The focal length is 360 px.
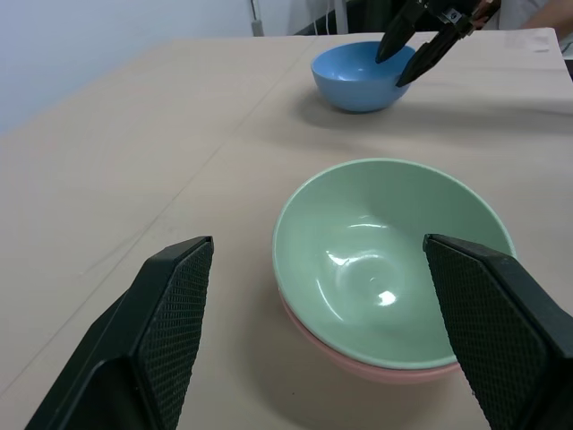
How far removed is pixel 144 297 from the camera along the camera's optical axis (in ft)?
0.22

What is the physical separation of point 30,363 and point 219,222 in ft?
0.60

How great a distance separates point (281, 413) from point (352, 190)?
15.6 cm

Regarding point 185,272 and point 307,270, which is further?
point 307,270

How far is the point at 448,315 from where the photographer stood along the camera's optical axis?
0.09m

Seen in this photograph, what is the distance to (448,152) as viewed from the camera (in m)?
0.36

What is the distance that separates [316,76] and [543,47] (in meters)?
0.37

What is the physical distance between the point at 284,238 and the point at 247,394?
10.0 cm

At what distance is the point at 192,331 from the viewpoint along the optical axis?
82 mm

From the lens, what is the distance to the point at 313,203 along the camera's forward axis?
0.837 ft

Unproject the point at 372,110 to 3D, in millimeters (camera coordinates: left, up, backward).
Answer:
(-108, 133, -444)

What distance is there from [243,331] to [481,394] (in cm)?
19.3

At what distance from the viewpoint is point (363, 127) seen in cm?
42.3

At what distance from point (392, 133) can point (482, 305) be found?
36.0cm

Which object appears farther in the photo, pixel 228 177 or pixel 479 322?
pixel 228 177

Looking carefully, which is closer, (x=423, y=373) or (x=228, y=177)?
(x=423, y=373)

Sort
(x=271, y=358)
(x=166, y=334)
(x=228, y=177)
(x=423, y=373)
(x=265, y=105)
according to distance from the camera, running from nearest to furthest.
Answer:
(x=166, y=334), (x=423, y=373), (x=271, y=358), (x=228, y=177), (x=265, y=105)

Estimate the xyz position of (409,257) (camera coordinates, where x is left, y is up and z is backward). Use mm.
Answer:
(-90, -31, -258)

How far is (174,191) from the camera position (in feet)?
1.27

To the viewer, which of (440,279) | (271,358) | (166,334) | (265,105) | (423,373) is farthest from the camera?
(265,105)

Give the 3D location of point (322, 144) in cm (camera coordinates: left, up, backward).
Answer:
(-4.2, 8.3, -40.9)

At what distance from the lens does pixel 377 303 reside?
0.24 meters

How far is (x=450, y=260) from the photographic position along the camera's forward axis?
8.8 centimetres
